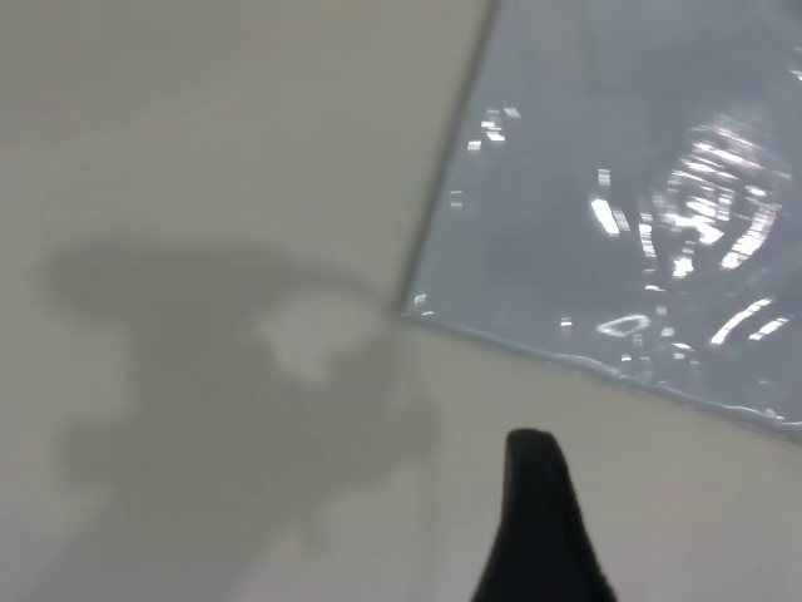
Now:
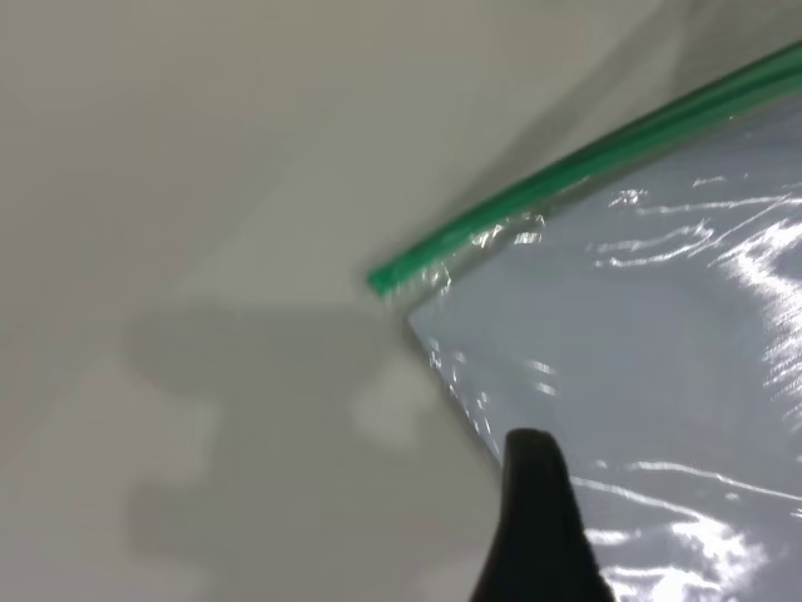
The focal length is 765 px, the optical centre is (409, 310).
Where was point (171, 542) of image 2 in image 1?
[229, 363]
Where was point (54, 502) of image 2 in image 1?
[146, 294]
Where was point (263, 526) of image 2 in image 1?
[308, 379]
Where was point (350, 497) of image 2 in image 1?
[385, 382]
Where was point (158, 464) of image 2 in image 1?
[242, 296]
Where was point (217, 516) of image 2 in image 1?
[274, 356]
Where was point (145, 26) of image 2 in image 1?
out of view
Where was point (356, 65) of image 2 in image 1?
[514, 34]
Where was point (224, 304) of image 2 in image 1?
[341, 186]
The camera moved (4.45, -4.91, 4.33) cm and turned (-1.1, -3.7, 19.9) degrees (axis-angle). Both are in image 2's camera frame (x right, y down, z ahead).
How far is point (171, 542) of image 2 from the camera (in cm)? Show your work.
Same point in image 1: (229, 363)
Lens distortion: small
Without the rotation = (229, 363) rotated by (1.1, 3.7, -19.9) degrees = (305, 397)
Shift in y = 397 - 542 = -145 px
Pixels from centre = 397 - 310 = 87 px
Depth = (focal length * move down - pixels from centre * move ahead) / shift = (765 * (-4.91) - 87 * 4.33) / (-145) = (-3756.15 - 376.71) / (-145) = -4132.86 / (-145) = 28.5 cm
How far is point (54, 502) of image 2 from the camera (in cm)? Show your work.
Same point in image 1: (146, 294)
Lens distortion: small
Without the rotation = (146, 294) rotated by (1.1, 3.7, -19.9) degrees = (207, 360)
Shift in x = 207 - 54 = 153 px
Pixels from centre = 207 - 409 = -202 px
Depth = (focal length * move right - pixels from centre * move ahead) / shift = (765 * 4.45 - (-202) * 4.33) / 153 = (3404.25 - (-874.66)) / 153 = 4278.91 / 153 = 28.0 cm
